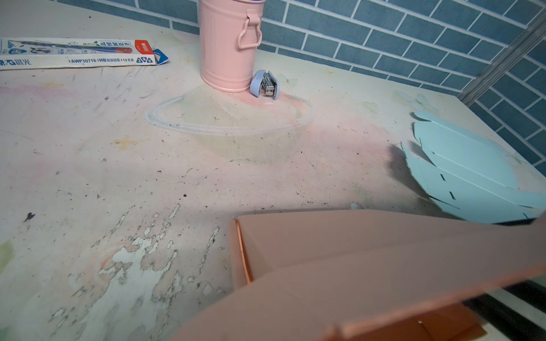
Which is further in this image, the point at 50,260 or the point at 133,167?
the point at 133,167

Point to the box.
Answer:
[354,266]

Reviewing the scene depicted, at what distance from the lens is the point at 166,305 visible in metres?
0.149

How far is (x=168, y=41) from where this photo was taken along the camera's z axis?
38.1cm

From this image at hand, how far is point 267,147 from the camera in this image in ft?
0.902

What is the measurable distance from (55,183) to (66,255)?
74 millimetres

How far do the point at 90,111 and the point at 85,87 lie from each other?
0.163 feet

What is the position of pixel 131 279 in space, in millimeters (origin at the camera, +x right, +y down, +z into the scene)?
(-107, 69, 153)

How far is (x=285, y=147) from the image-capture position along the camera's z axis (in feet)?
0.929

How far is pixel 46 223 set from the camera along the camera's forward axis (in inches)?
6.35

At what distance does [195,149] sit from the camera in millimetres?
242

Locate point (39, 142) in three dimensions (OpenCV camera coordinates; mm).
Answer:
(-237, -44, 201)

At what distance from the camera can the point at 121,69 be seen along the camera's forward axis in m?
0.299

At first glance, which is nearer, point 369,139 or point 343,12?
point 369,139

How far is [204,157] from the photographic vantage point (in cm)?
23.8

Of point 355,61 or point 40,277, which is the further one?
point 355,61

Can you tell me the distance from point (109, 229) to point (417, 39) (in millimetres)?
746

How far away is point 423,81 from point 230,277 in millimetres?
772
